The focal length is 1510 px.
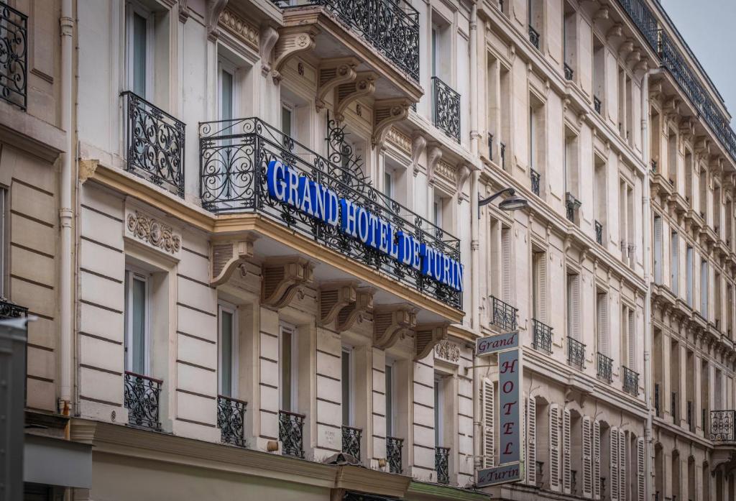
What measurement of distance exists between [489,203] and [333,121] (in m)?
7.05

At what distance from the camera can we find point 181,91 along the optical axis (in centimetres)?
1883

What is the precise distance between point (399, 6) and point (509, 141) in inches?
295

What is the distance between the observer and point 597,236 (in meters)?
38.8

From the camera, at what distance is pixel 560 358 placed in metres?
34.7

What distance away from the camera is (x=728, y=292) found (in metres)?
57.3

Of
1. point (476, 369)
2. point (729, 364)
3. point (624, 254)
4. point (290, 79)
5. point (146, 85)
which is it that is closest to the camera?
point (146, 85)

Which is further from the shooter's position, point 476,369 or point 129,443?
point 476,369

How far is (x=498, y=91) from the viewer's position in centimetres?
3181

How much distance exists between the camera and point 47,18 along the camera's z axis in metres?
15.8

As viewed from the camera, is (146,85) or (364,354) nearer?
(146,85)

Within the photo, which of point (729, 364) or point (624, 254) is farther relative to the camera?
point (729, 364)

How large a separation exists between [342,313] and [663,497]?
74.2 feet

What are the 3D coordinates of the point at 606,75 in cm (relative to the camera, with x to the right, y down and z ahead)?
(643, -470, 4053)

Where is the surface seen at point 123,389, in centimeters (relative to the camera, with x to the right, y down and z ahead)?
(-272, 155, 1675)

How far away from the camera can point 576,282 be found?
36531mm

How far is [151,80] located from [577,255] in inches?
779

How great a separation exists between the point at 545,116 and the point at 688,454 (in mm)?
16384

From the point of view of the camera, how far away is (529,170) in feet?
111

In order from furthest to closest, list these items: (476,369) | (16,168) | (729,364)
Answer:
(729,364), (476,369), (16,168)

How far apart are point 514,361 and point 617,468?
1102 cm

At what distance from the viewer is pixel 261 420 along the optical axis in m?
20.3

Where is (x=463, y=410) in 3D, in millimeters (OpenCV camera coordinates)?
(1819, 3038, 28562)
